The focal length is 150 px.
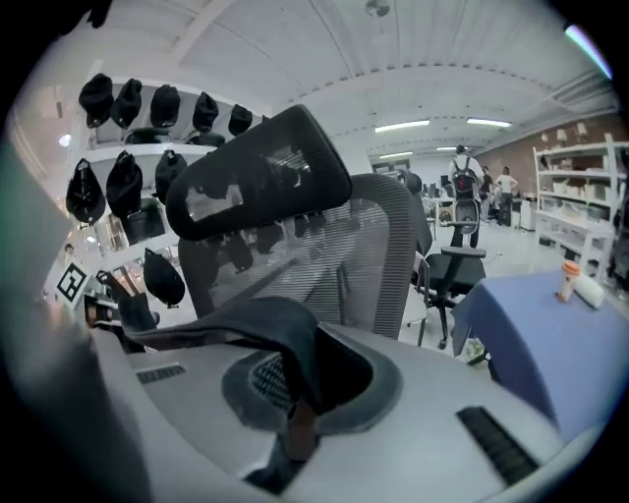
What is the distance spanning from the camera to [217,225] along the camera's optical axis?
0.834 feet

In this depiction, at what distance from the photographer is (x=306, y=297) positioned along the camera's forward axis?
24.2 cm

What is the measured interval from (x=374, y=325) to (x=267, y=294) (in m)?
0.194

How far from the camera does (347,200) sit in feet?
0.614

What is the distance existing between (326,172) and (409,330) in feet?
4.270

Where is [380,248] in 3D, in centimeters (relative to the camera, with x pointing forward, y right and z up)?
(20.3, 9.0, 0.5)

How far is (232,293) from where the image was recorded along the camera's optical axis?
0.286 m

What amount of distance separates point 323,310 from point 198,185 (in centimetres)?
32.5

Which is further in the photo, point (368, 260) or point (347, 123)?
point (347, 123)

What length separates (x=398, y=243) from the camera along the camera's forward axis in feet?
0.638

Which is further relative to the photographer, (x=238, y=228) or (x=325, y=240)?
(x=238, y=228)

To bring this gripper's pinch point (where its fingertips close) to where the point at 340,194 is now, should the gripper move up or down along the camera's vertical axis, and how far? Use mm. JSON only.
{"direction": "up", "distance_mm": 125}

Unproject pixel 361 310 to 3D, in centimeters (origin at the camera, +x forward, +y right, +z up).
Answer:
(21.8, 6.8, -9.3)

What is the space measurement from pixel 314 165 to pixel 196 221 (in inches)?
10.09

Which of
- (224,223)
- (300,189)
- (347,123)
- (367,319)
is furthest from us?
(347,123)

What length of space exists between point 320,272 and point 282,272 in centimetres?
6.8

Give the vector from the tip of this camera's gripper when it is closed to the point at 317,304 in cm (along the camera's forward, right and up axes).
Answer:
(13.1, 0.7, -3.4)

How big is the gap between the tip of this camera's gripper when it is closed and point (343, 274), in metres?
0.125

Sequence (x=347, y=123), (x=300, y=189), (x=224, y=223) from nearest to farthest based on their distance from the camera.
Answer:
(x=300, y=189) → (x=224, y=223) → (x=347, y=123)

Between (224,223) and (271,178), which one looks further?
(224,223)

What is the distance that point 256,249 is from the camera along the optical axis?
261 millimetres

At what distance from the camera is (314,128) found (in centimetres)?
13.8

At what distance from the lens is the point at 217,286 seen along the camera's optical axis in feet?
0.968

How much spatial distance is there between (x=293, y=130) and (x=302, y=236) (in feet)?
0.497

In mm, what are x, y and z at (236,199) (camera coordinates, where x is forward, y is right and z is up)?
(224, -137, 88)

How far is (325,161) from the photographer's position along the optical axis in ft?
0.504

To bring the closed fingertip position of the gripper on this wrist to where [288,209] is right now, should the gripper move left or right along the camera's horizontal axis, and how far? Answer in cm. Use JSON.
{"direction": "left", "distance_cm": 3.7}
